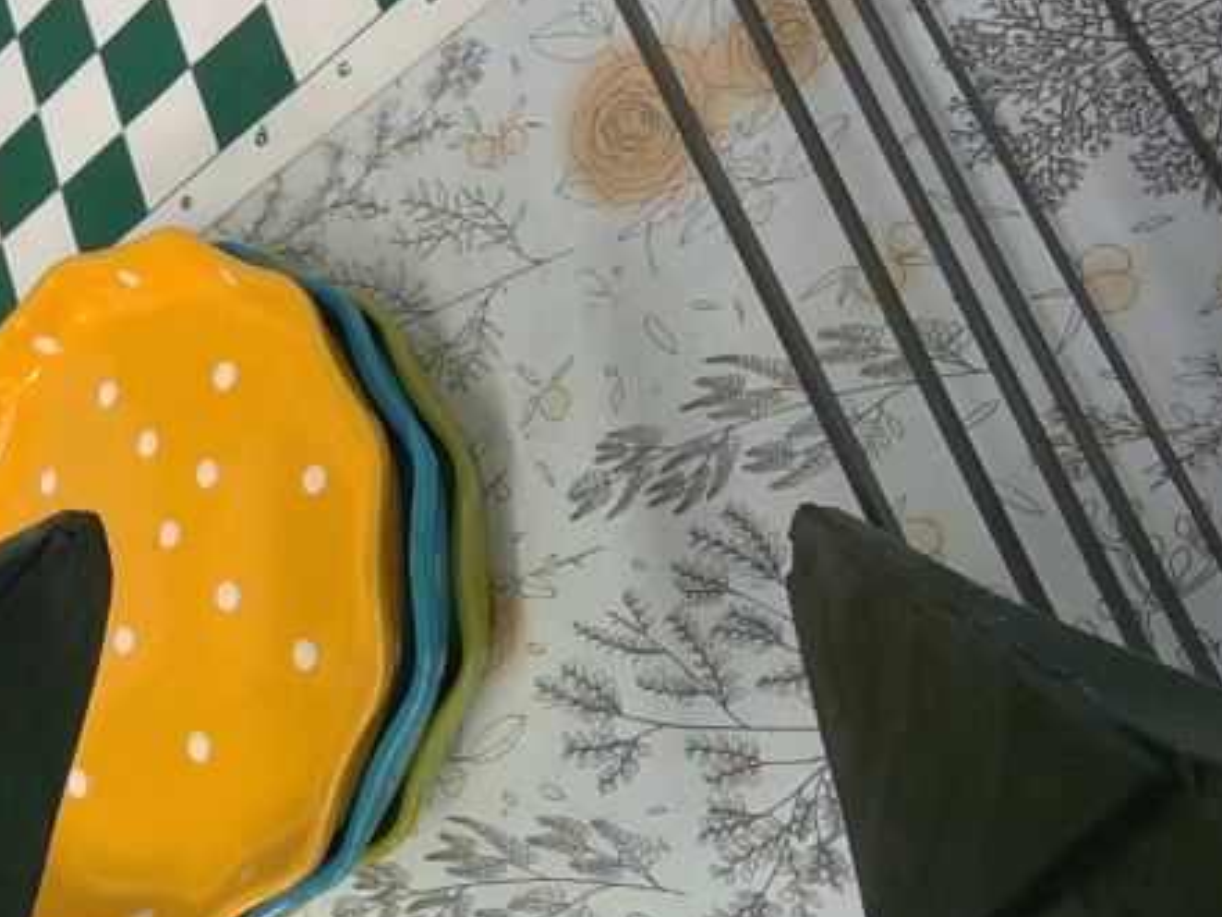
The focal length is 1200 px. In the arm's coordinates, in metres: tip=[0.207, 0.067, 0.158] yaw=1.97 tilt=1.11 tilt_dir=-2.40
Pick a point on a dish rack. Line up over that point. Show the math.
Dish rack: pixel (1040, 128)
Spot straight below the gripper: (830, 540)
Offset right in the image ~ 0.050 m
Offset up in the image ~ 0.090 m
Image right, in the arm's axes = (cos(yaw), sin(yaw)) = (cos(1.97), sin(1.97)) = (-0.389, 0.921)
Image up, in the arm's axes = (-sin(yaw), cos(yaw)) = (-0.921, -0.389)
Move = offset right * image right + offset up * image up = 0.050 * (-0.389, 0.921) + 0.090 * (-0.921, -0.389) = (-0.102, 0.011) m
Target = tip + move = (0.207, 0.067) + (-0.102, 0.011) = (0.105, 0.078) m
Length of the move = sqrt((-0.102)**2 + 0.011**2) = 0.103 m
Lined up to begin with (within 0.02 m)? 0.103 >= 0.02, so no
